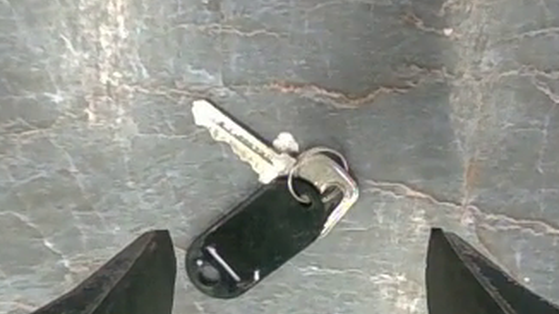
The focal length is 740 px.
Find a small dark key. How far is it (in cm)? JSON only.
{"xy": [268, 229], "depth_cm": 21.6}
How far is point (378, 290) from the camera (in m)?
0.23
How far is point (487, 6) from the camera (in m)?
0.20
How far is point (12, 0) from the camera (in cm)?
20.2
